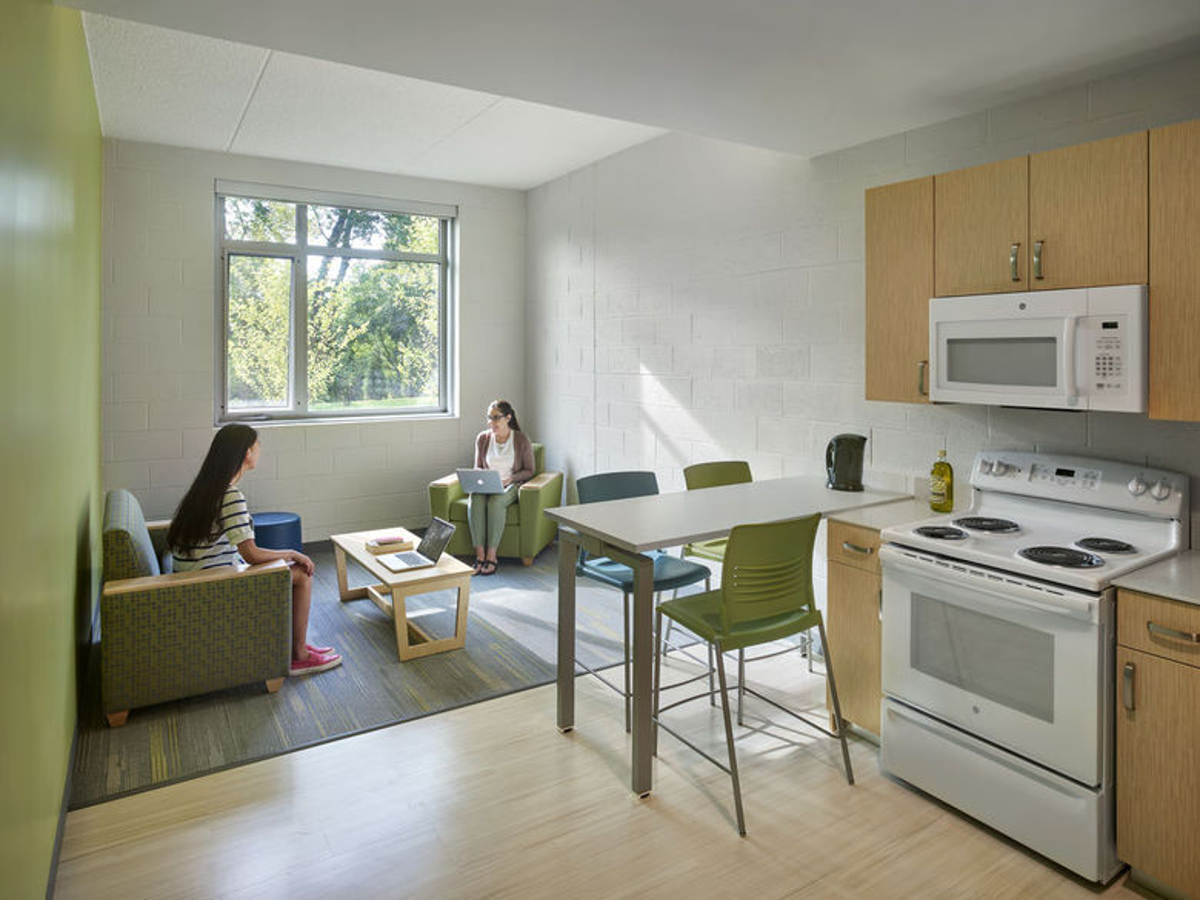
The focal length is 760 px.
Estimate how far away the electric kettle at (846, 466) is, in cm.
333.0
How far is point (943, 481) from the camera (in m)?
2.973
